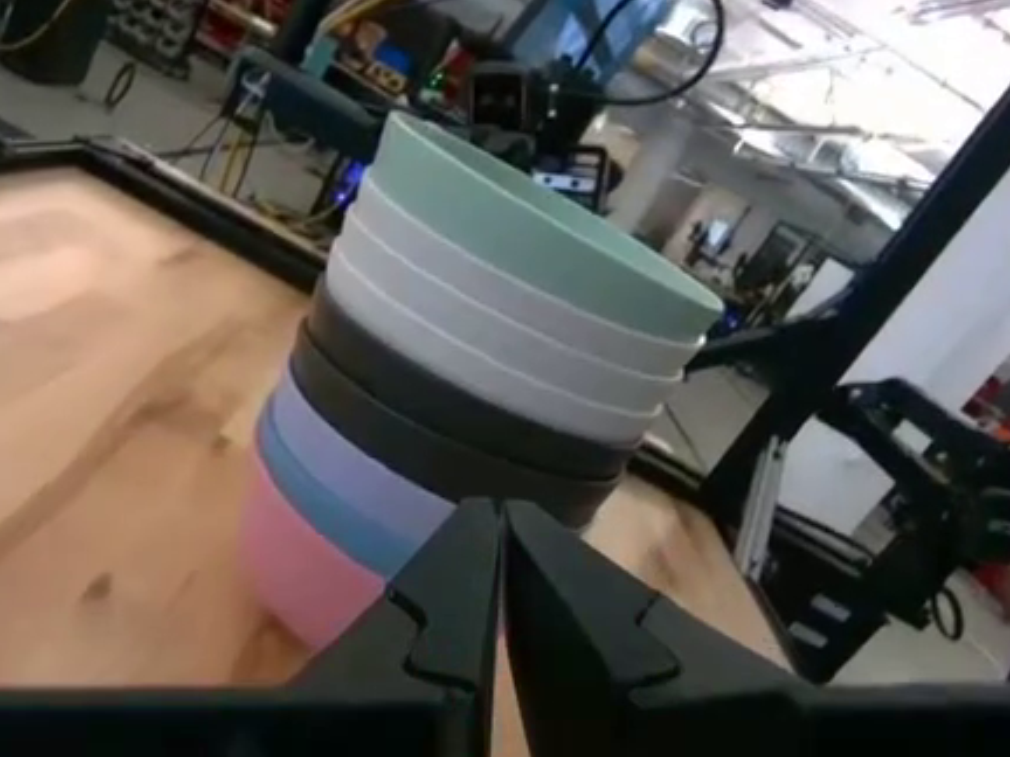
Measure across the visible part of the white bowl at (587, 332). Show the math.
Real size ≈ 12.4 cm
Edges: (352, 209), (682, 364)
Size in the image = sqrt((682 - 352)^2 + (364 - 209)^2) = 365 px
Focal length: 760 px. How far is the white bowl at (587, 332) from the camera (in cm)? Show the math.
Depth = focal length * real size / size in the image = 760 * 12.4 / 365 = 25.8 cm
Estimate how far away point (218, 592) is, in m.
0.28
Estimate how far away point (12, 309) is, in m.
0.35
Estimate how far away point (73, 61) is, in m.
3.48
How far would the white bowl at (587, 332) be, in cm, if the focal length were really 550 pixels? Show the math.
Depth = focal length * real size / size in the image = 550 * 12.4 / 365 = 18.7 cm
